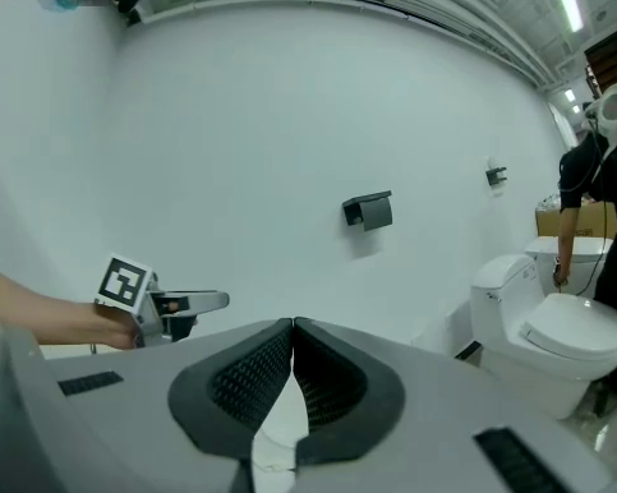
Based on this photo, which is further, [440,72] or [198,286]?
[440,72]

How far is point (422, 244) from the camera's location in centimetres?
85.2

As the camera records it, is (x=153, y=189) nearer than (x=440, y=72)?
Yes

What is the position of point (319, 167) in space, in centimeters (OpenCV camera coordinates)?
(5.0, -31.8, 74.0)

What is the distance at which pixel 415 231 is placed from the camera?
842 millimetres

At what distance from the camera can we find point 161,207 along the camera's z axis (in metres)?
0.63

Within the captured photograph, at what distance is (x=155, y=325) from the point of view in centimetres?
21.4

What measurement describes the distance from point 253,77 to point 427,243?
1.14 m

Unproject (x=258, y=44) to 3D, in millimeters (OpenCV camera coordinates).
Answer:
(-246, -1037, 652)

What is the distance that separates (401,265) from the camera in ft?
2.73

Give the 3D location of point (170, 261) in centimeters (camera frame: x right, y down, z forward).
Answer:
(-53.4, 7.1, 65.4)

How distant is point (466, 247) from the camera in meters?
0.92

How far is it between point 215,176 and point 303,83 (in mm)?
604

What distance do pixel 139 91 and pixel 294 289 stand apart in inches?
47.38

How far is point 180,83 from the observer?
1.954 ft

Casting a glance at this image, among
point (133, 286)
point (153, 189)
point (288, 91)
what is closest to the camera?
point (133, 286)

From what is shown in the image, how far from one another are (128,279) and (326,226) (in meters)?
0.65

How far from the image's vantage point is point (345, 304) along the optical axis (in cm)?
78.8

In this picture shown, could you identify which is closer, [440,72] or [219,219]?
[219,219]

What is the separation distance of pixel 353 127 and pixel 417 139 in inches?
14.55

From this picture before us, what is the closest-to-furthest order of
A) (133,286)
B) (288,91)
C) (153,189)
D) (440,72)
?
(133,286)
(153,189)
(288,91)
(440,72)

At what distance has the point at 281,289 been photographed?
0.74 m

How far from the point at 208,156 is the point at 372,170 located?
0.70m
